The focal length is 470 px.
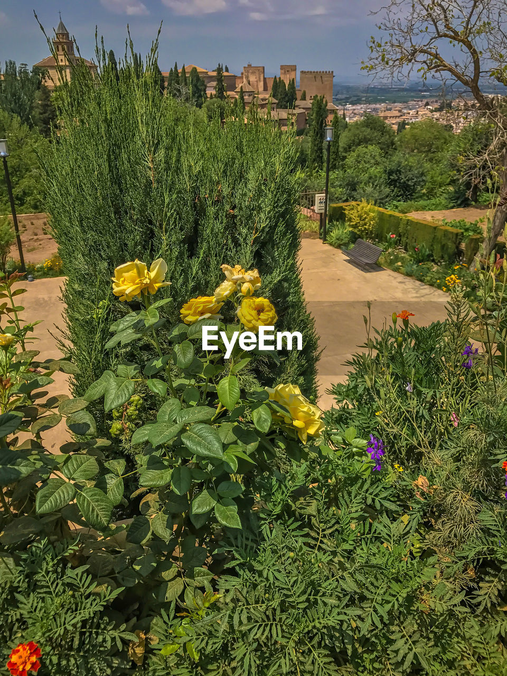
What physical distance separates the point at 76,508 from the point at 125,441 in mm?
1342

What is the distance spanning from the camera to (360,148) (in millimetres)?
20016

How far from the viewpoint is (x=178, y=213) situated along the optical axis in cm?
259

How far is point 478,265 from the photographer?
6.93 ft

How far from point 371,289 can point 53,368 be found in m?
8.20

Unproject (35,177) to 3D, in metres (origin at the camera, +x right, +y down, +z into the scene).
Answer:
(-7.56, -5.55, 16.28)

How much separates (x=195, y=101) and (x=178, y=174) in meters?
1.01

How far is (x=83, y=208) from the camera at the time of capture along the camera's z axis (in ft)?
8.54

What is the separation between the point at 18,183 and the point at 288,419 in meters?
20.3

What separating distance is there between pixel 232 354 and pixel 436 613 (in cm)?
77

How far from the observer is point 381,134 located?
2377 centimetres

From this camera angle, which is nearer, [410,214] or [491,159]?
[491,159]

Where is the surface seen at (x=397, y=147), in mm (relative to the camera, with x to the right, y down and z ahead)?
(7042, -9341, 23000)

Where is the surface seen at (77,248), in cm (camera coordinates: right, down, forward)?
(-98, -50, 262)

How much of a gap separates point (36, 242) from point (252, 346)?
14120 millimetres

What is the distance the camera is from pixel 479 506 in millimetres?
1311

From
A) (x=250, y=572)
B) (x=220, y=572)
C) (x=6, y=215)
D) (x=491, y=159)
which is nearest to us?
(x=250, y=572)

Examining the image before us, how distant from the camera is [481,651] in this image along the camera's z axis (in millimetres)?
1041

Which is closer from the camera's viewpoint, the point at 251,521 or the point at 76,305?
the point at 251,521

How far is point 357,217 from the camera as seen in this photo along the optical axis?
38.5 feet

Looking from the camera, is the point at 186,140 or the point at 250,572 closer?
the point at 250,572

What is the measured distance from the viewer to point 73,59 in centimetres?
264

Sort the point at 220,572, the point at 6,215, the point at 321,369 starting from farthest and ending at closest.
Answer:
the point at 6,215, the point at 321,369, the point at 220,572
